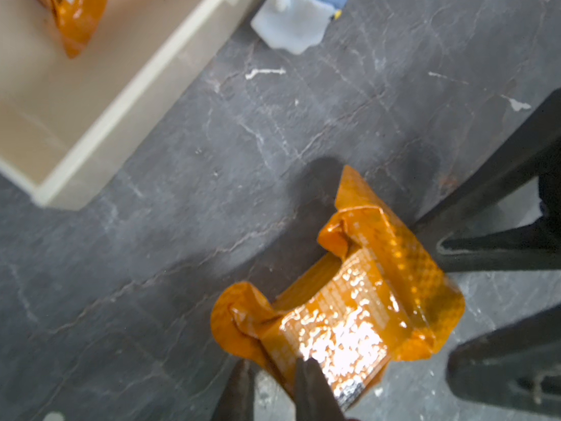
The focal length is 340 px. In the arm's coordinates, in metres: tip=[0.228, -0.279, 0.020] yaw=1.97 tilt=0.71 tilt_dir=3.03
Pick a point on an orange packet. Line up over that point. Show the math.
Orange packet: at (338, 343)
Going straight down, the gripper lands at: (274, 373)
Error right in the picture ~ 0.018 m
Error up in the picture ~ 0.007 m
Picture right, in the arm's axes = (cos(yaw), sin(yaw)) = (cos(1.97), sin(1.97)) = (-0.389, 0.921)
Picture up, in the arm's axes = (-sin(yaw), cos(yaw)) = (-0.921, -0.389)
Move = error right * picture right + error up * picture up = 0.018 * (-0.389, 0.921) + 0.007 * (-0.921, -0.389) = (-0.013, 0.014) m
Target = tip + move = (0.228, -0.279) + (-0.013, 0.014) = (0.215, -0.265) m
Distance to move = sqrt((-0.013)**2 + 0.014**2) = 0.019 m
Lined up already (within 0.02 m)? 0.019 < 0.02, so yes
